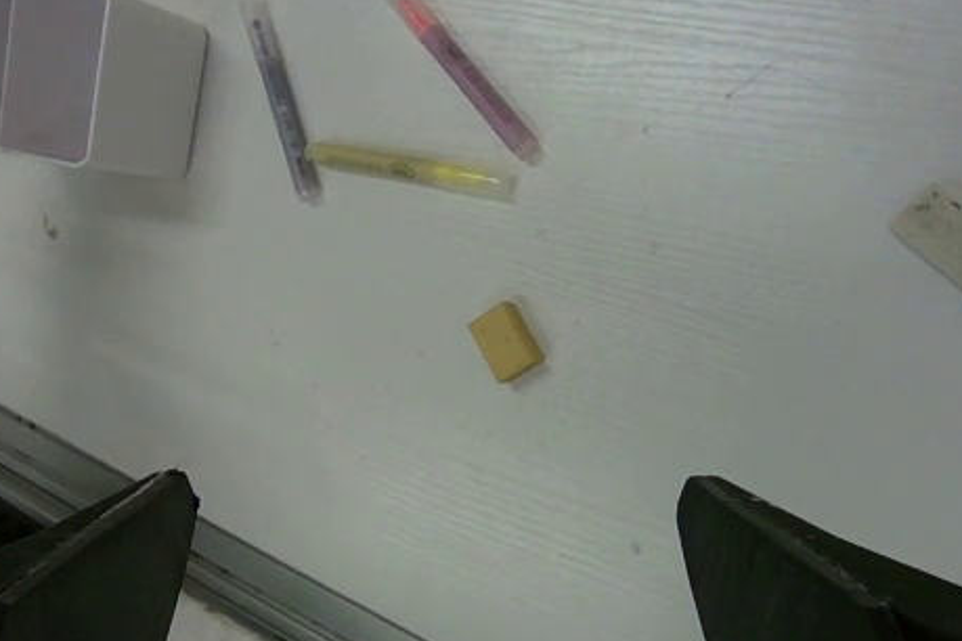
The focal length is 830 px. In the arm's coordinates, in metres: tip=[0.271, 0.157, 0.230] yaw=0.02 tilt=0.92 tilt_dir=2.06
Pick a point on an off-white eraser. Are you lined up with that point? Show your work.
Off-white eraser: pixel (948, 227)
Spot straight below the gripper: (715, 396)
Gap right in the picture ≈ 0.080 m
Gap up in the picture ≈ 0.064 m
Picture right, in the arm's axes = (cos(yaw), sin(yaw)) = (cos(0.02), sin(0.02)) = (1.000, 0.020)
Picture up, in the arm's axes = (-sin(yaw), cos(yaw)) = (-0.020, 1.000)
Move = gap right · picture right + gap up · picture up = 0.080 · (1.000, 0.020) + 0.064 · (-0.020, 1.000) = (0.079, 0.066) m
Goal = tip + move = (0.271, 0.157) + (0.079, 0.066) = (0.350, 0.223) m
Distance to move = √(0.079² + 0.066²) = 0.103 m
Lined up (within 0.02 m)? 0.103 ≥ 0.02, so no
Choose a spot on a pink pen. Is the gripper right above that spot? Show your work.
Pink pen: pixel (407, 3)
Spot straight below the gripper: (715, 396)
Gap right in the picture ≈ -0.148 m
Gap up in the picture ≈ 0.188 m
Picture right, in the arm's axes = (cos(yaw), sin(yaw)) = (cos(0.02), sin(0.02)) = (1.000, 0.020)
Picture up, in the arm's axes = (-sin(yaw), cos(yaw)) = (-0.020, 1.000)
Move = gap right · picture right + gap up · picture up = -0.148 · (1.000, 0.020) + 0.188 · (-0.020, 1.000) = (-0.152, 0.185) m
Goal = tip + move = (0.271, 0.157) + (-0.152, 0.185) = (0.119, 0.342) m
Distance to move = √((-0.152)² + 0.185²) = 0.239 m
Lined up (within 0.02 m)? 0.239 ≥ 0.02, so no
